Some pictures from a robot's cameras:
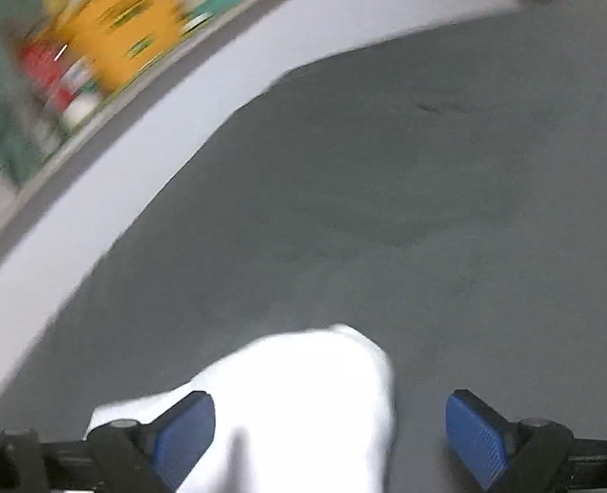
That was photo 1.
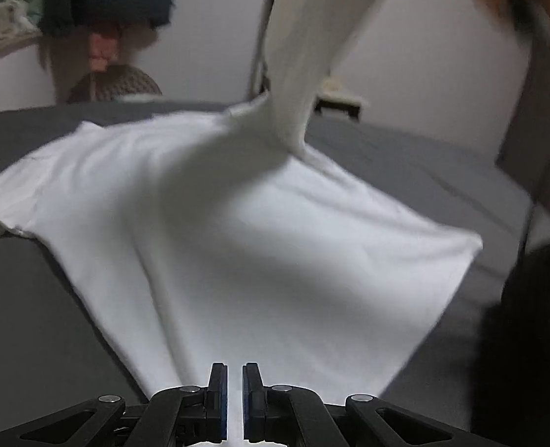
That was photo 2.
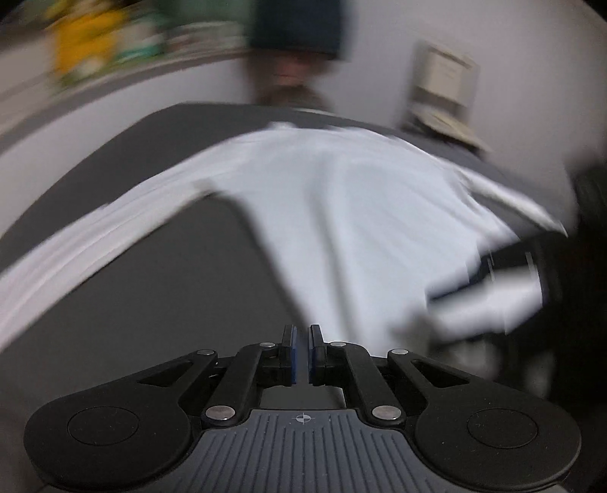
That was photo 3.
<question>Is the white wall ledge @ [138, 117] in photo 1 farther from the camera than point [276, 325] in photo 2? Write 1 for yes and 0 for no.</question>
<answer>1</answer>
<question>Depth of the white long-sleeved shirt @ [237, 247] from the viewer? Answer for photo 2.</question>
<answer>0.36 meters.</answer>
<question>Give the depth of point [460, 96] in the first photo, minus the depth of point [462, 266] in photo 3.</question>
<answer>0.06 meters.</answer>
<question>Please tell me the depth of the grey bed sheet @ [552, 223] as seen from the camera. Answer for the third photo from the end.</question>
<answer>0.21 meters.</answer>
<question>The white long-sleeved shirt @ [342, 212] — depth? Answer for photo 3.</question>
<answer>0.36 meters.</answer>
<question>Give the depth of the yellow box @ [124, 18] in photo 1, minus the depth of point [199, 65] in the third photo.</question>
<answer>0.16 meters.</answer>
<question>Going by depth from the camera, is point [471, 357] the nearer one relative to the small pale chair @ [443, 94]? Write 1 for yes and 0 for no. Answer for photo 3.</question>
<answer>1</answer>
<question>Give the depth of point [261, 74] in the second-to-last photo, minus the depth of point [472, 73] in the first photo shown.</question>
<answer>1.47 meters.</answer>
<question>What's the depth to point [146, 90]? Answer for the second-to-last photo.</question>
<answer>1.74 meters.</answer>
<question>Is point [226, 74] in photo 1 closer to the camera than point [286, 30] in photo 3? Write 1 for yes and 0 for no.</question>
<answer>1</answer>
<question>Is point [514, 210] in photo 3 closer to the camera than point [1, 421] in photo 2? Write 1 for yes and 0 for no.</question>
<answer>0</answer>
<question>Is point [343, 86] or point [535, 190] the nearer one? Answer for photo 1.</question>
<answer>Point [535, 190].</answer>
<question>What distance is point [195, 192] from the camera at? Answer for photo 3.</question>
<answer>0.35 meters.</answer>
